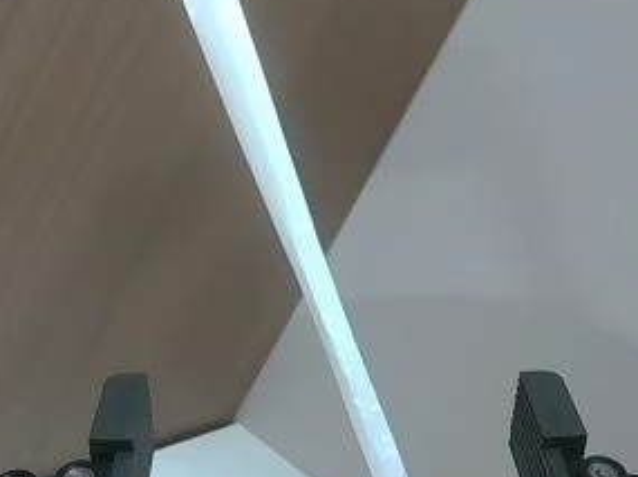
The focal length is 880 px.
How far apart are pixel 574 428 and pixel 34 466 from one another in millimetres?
466

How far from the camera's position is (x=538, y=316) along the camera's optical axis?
28.02 inches

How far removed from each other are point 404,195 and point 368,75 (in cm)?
13.9

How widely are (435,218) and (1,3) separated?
46.8cm

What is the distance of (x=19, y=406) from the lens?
500 mm

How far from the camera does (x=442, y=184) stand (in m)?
0.736

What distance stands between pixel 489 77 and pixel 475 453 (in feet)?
1.016

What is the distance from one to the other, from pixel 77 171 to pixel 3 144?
56 millimetres

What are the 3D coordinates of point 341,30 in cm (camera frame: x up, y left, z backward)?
(13.6, -1.4, -57.3)

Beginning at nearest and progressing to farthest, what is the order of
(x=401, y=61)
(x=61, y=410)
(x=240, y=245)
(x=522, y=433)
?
(x=522, y=433), (x=61, y=410), (x=240, y=245), (x=401, y=61)

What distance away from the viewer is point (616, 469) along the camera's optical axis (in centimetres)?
16.1

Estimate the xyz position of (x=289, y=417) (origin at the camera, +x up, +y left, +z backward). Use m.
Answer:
(-0.161, 0.026, -0.798)

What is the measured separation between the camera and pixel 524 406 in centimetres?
17.4

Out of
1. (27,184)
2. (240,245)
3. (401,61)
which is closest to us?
(27,184)

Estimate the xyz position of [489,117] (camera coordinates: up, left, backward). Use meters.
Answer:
(0.098, -0.138, -0.718)

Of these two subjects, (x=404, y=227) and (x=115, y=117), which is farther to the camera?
(x=404, y=227)

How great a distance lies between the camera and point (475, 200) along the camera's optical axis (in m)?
0.726

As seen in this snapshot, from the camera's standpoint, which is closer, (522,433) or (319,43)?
(522,433)

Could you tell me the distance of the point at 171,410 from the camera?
687mm

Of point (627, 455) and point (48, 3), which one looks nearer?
point (48, 3)

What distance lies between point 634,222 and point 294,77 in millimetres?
301

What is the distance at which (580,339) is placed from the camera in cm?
70.0

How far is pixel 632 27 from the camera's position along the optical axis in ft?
2.196
